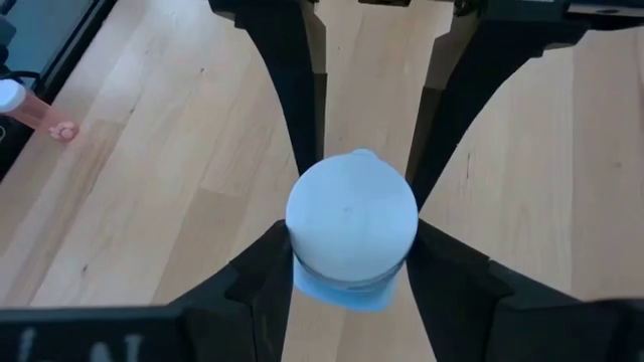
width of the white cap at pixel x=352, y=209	3.7 cm
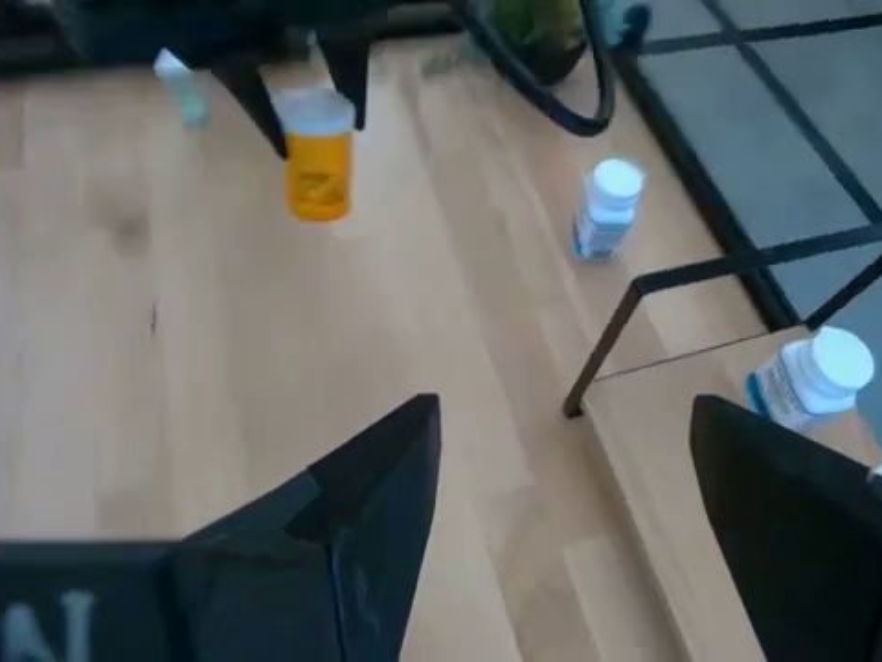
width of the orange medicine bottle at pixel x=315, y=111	3.5 cm
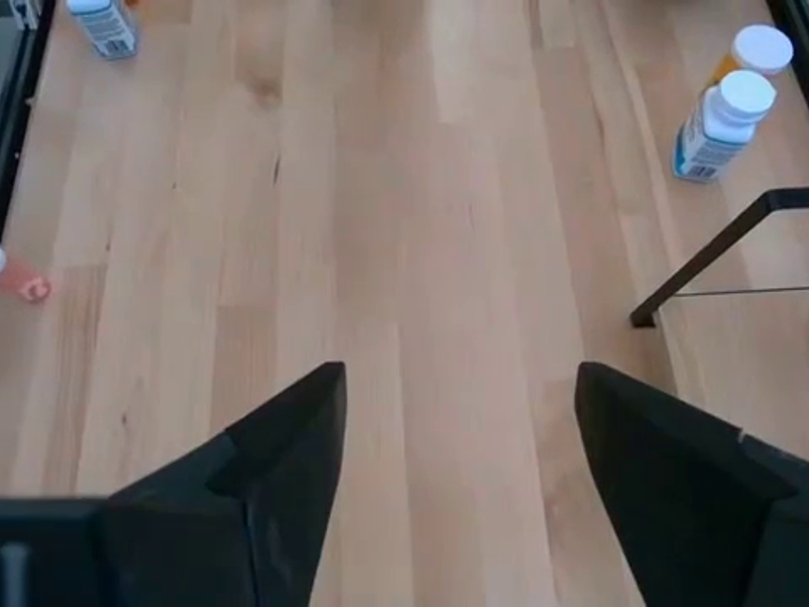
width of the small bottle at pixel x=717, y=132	4.7 cm
